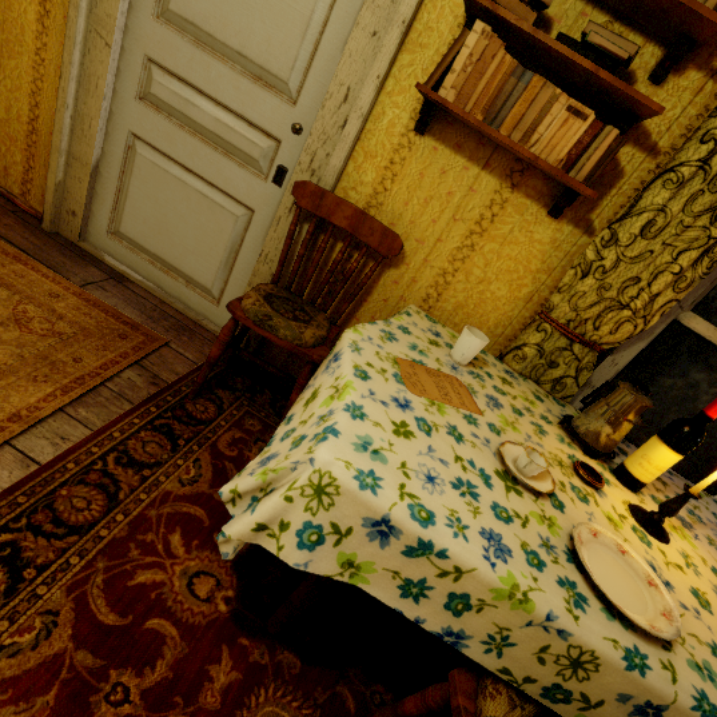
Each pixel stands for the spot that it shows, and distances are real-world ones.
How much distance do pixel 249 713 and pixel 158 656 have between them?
0.31 metres

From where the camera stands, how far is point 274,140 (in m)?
2.17

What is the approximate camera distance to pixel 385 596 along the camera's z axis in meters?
0.99

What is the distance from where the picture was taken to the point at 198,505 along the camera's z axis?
1.65 metres

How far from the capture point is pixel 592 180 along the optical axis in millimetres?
1615

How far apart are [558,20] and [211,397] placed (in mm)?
2157

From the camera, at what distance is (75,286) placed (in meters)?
2.30

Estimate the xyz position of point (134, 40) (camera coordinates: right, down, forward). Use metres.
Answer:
(-1.11, -1.57, 2.15)

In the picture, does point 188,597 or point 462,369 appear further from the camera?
point 462,369

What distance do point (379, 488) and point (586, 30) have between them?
5.53 ft

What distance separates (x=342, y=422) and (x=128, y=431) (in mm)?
1166

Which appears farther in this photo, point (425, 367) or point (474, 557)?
point (425, 367)

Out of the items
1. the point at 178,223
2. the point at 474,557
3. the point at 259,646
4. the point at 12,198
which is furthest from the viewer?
the point at 12,198

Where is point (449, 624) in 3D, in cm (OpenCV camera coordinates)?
(21, 62, 98)

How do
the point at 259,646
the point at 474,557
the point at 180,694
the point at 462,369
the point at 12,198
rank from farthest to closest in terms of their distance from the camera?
the point at 12,198 → the point at 462,369 → the point at 259,646 → the point at 180,694 → the point at 474,557

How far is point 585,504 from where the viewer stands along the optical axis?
1.34 metres

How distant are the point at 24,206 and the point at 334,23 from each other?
2.15 m

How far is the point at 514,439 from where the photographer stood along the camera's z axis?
145cm

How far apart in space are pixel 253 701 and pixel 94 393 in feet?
4.43

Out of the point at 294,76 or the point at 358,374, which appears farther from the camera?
the point at 294,76

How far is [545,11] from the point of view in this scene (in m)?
1.66

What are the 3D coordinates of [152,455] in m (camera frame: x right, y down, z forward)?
(-0.84, 0.40, 1.72)

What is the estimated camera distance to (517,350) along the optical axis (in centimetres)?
202
